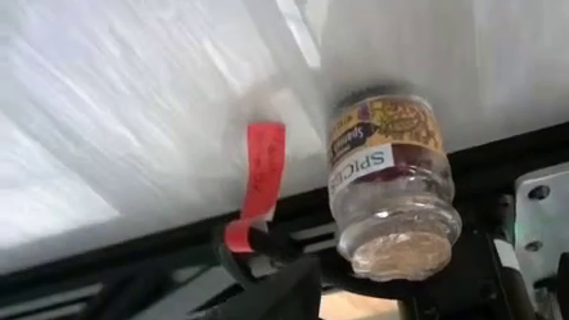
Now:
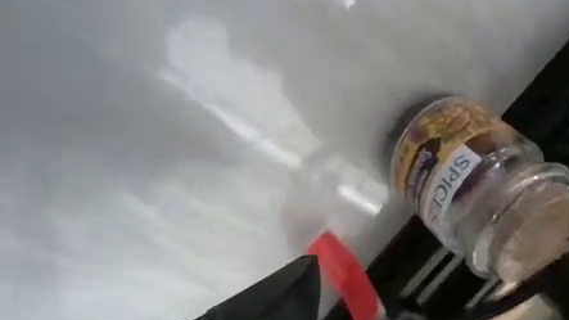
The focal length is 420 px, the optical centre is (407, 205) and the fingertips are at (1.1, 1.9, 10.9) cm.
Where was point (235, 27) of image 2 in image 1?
out of view
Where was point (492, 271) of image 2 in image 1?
[350, 255]
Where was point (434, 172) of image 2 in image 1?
[354, 151]
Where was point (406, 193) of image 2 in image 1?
[328, 154]
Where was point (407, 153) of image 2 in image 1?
[348, 122]
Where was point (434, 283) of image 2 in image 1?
[322, 245]
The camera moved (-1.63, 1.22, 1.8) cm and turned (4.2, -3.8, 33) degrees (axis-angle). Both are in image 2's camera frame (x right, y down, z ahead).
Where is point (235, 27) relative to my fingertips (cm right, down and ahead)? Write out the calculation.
Same point in image 1: out of view, so can't triangulate
Depth ≈ 9.2 cm
Right of the camera = (x - centre x) · depth / focal length = (235 - 407) · 9.2 / 420 = -3.8 cm
Down from the camera = (y - centre y) · depth / focal length = (27 - 205) · 9.2 / 420 = -3.9 cm
Offset = (right, down, depth) - fingertips = (-3.8, -3.9, 9.2) - (1.1, 1.9, 10.9) = (-4.9, -5.8, -1.7) cm
Between the fingers? no
